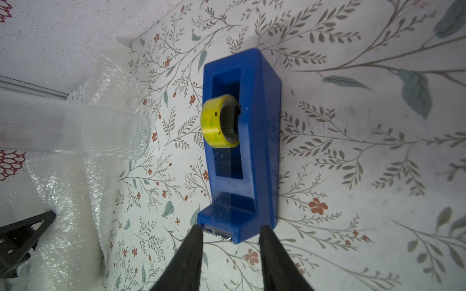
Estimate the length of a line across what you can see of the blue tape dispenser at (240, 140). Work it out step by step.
True size: about 14.0 cm
Opposite edges: (236, 243), (244, 51)
Size in the image = sqrt((244 - 236)^2 + (243 - 51)^2) = 192 px
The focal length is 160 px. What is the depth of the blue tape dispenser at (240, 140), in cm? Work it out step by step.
Depth = focal length * true size / size in the image = 160 * 14.0 / 192 = 11.7 cm
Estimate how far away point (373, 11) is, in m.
0.145
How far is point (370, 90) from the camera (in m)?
0.140
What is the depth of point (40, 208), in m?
0.305
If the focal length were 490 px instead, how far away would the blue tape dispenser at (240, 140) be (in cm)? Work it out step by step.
Depth = focal length * true size / size in the image = 490 * 14.0 / 192 = 35.7 cm
